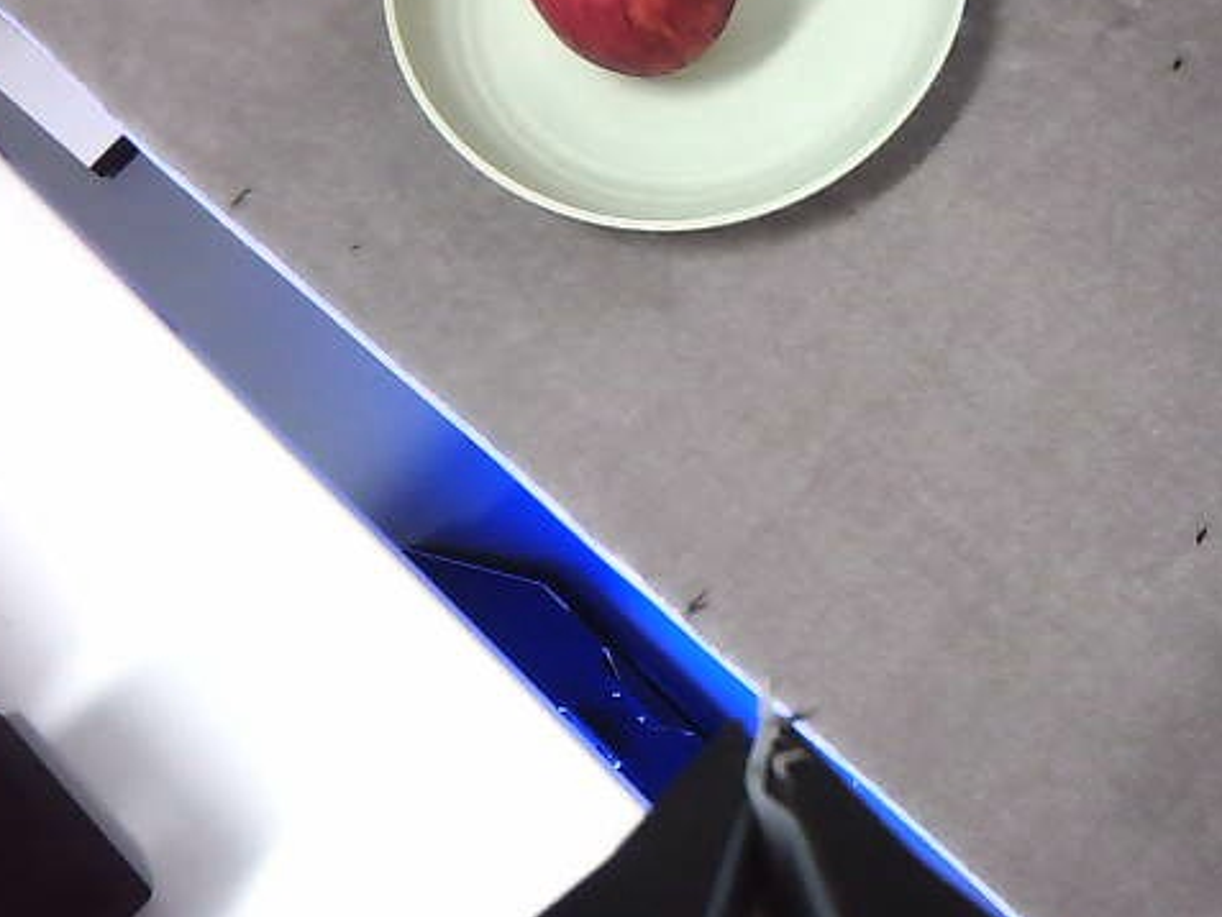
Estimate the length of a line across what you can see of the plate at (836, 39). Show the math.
Real size: about 17.7 cm
Edge pixels: (403, 74), (936, 74)
Size in the image = 936 - 403 = 533 px
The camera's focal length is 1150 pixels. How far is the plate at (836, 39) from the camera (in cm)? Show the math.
Depth = focal length * real size / size in the image = 1150 * 17.7 / 533 = 38.2 cm
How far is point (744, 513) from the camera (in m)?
0.38
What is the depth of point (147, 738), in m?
0.37
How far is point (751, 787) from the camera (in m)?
0.11
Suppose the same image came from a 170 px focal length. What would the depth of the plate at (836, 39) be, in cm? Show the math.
Depth = focal length * real size / size in the image = 170 * 17.7 / 533 = 5.6 cm
